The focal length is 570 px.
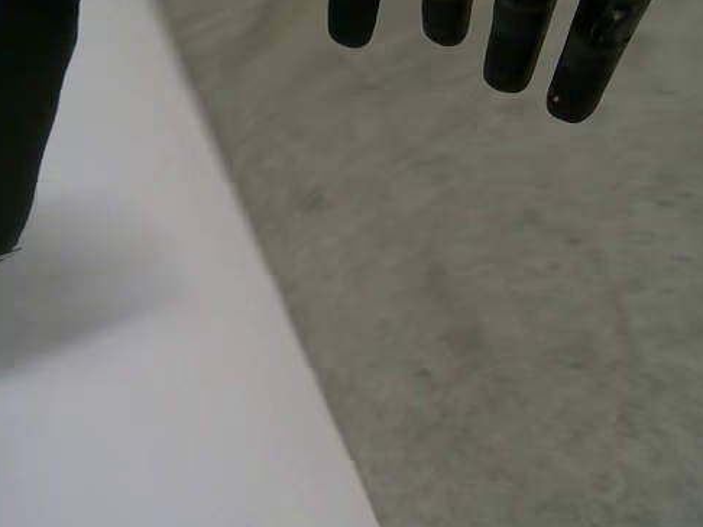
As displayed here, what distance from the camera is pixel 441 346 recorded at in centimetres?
56.8

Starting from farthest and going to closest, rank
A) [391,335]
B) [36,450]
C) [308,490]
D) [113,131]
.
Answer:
[391,335] → [308,490] → [113,131] → [36,450]

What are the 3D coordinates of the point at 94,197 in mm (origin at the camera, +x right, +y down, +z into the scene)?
(-162, -42, 352)

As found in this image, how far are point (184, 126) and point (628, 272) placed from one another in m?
0.427

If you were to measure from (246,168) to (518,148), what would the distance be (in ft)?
0.873

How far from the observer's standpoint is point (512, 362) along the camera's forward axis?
0.556 meters

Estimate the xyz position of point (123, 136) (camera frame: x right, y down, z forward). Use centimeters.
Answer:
(-16.8, -9.3, 41.1)

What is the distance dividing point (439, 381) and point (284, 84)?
0.332 m

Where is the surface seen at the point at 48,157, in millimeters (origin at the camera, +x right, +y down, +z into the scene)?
(-177, -62, 324)

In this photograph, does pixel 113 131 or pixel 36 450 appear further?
pixel 113 131

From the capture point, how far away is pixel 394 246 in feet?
1.842

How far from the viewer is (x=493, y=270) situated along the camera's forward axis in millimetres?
545

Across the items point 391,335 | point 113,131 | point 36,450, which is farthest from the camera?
point 391,335

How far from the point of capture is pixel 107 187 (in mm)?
368

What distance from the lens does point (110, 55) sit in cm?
43.7

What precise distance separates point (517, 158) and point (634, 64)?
4.90 inches

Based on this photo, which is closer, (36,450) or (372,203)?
(36,450)

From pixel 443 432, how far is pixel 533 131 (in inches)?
12.02

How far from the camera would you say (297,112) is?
0.560m

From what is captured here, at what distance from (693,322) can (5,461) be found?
533 mm

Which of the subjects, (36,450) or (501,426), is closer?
(36,450)

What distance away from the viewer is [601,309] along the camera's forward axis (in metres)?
0.531

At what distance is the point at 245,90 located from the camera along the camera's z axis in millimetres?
567
